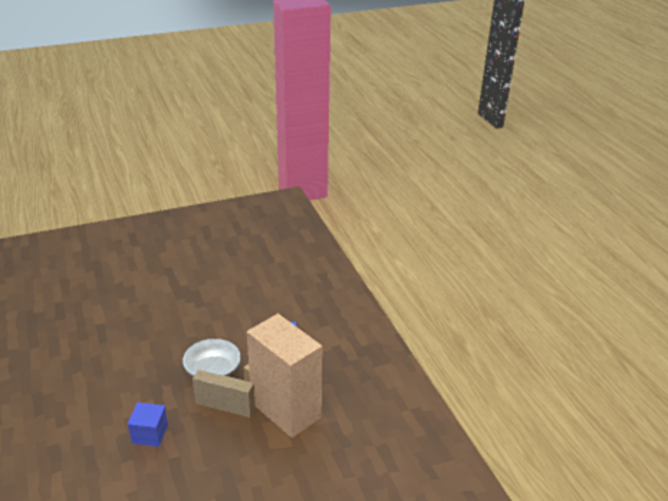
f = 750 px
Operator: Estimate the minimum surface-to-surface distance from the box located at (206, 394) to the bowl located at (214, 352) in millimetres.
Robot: 8
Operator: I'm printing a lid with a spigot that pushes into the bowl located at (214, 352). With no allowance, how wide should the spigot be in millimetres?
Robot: 83
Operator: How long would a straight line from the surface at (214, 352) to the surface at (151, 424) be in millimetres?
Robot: 198
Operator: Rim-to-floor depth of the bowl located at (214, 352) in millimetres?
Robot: 23
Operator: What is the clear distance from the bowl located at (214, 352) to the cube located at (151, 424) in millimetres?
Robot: 81
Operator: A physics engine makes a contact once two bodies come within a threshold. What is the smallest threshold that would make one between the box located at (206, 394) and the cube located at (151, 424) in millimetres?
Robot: 55
